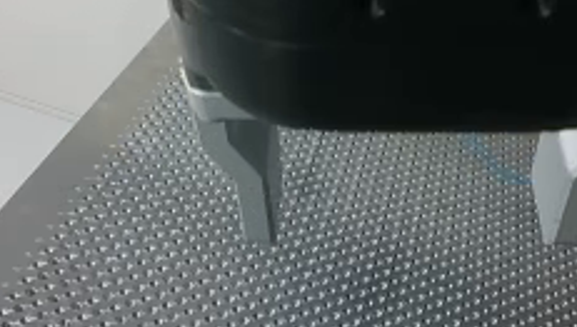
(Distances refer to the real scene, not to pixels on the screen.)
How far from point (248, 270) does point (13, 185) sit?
1151 millimetres

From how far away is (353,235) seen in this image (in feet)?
2.693

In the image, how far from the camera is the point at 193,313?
2.278 feet

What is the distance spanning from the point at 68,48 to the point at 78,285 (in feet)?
3.945

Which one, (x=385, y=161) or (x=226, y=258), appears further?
(x=385, y=161)

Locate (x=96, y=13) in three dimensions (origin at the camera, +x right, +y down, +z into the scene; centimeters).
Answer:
(-41.6, -32.6, 171.6)

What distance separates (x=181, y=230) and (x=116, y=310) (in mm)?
119

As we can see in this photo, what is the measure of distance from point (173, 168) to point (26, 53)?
1.126 m

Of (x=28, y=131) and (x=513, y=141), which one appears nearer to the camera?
(x=513, y=141)

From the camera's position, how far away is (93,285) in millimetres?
698

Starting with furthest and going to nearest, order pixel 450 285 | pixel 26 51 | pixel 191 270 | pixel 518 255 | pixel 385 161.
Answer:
pixel 26 51
pixel 385 161
pixel 518 255
pixel 450 285
pixel 191 270

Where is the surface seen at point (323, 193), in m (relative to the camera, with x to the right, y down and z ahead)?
(0.040, 0.034, 0.867)

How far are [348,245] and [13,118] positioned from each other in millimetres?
1346

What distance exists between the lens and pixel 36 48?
1.818 metres

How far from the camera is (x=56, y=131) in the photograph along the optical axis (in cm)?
191.4

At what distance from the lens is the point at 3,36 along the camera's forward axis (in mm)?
1815

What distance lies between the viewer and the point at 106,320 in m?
0.669

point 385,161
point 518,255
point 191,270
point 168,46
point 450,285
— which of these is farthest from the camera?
point 168,46

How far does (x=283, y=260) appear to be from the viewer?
770 mm

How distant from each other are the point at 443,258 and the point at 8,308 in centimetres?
43.6

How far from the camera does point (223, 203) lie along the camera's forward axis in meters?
0.818

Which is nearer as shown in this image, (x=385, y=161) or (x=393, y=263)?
(x=393, y=263)

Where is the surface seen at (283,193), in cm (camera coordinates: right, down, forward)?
(-0.5, 3.4, 85.1)
